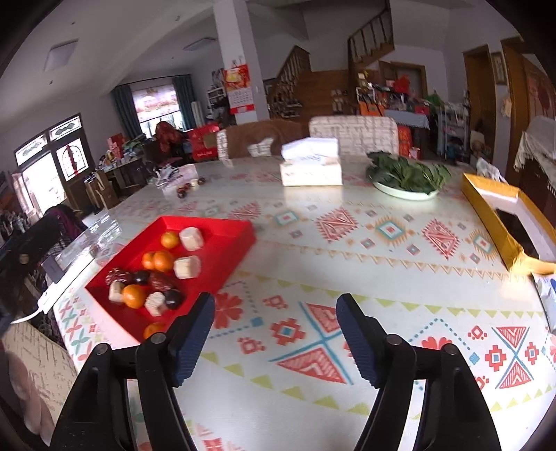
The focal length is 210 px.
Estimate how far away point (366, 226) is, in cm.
33.1
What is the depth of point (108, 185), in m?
3.26
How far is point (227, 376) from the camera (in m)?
0.17
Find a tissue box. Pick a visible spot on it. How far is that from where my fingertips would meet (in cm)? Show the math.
Where the fingertips would meet: at (276, 298), depth ≈ 12.9 cm
Tissue box: at (304, 174), depth ≈ 47.5 cm
Forward = object depth − fingertip depth = 47.5 − 12.9 = 34.6 cm
Right of the fingertips ≈ 6.7 cm
Down from the fingertips ≈ -18.7 cm
Straight-line distance = √(forward² + right² + down²) = √(34.6² + 6.7² + (-18.7)²) = 39.9 cm
